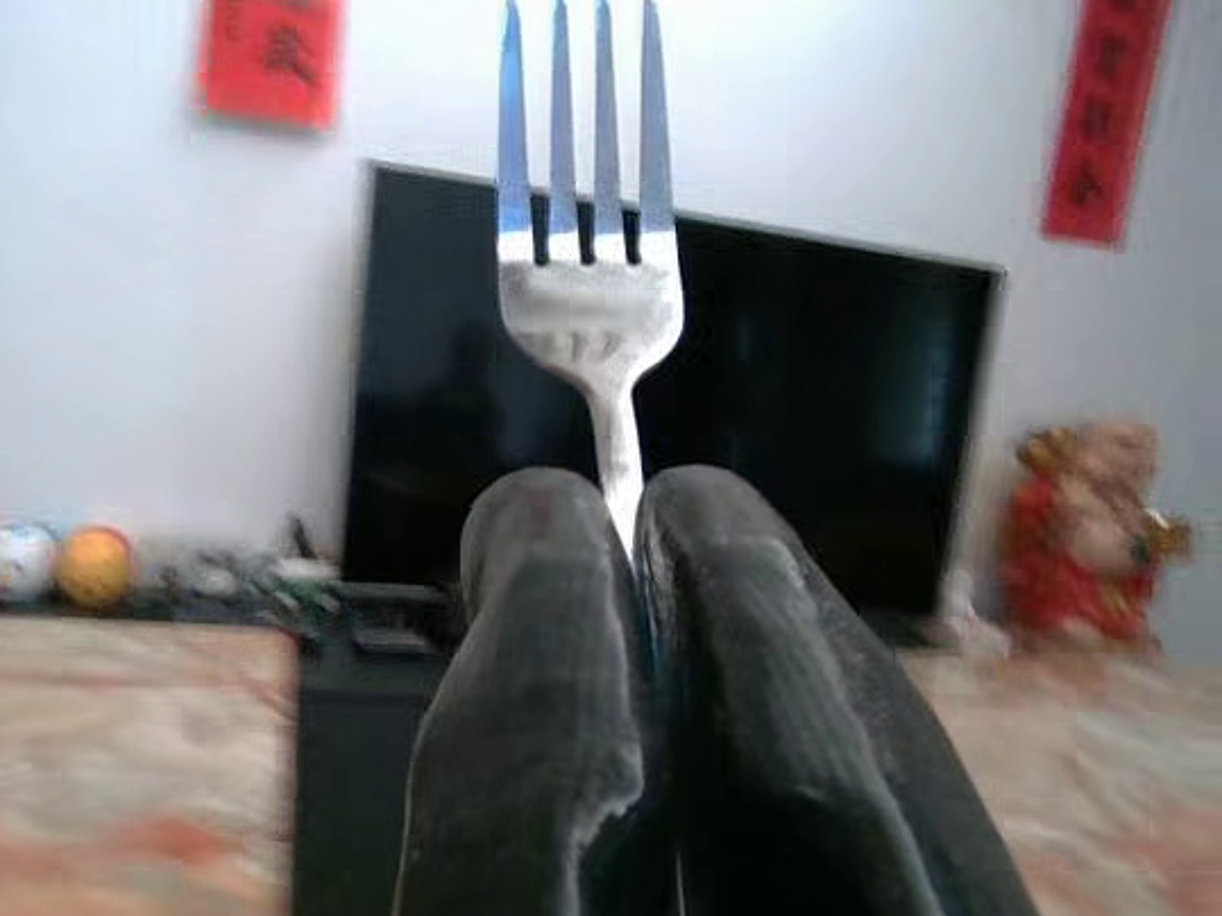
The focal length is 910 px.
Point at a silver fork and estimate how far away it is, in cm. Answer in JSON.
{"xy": [599, 323], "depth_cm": 11.7}
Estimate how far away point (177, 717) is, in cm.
59.1
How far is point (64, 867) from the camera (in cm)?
41.1
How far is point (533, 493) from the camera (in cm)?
9.0
